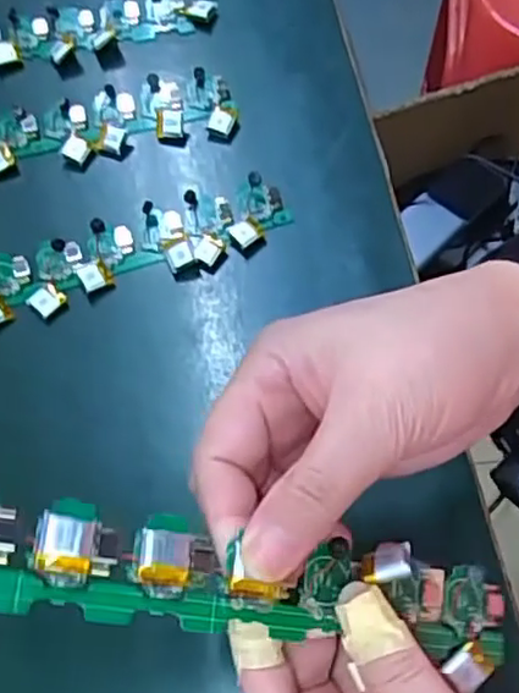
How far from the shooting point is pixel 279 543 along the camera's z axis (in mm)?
221

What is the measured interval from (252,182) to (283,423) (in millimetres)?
217

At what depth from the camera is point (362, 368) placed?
23.7cm

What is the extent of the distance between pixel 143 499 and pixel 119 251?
141mm

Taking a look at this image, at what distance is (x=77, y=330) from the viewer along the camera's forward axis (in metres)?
0.413

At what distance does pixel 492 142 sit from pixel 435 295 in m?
0.515

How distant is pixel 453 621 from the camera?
0.252m

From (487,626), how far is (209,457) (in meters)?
0.119

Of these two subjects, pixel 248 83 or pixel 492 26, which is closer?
pixel 248 83

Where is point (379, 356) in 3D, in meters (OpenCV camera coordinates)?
(0.038, 0.004, 0.237)

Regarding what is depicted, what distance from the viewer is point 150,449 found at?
376 mm

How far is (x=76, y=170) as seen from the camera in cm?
47.1

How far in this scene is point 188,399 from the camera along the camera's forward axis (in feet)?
1.267

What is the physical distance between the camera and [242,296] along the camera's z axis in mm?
412

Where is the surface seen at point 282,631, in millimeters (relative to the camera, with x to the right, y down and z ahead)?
(7, 91, 228)

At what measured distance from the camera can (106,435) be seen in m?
0.384

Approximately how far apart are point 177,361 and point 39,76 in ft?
0.713

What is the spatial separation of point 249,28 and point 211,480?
0.358 m

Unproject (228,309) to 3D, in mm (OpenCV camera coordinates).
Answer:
(-14, -16, 408)
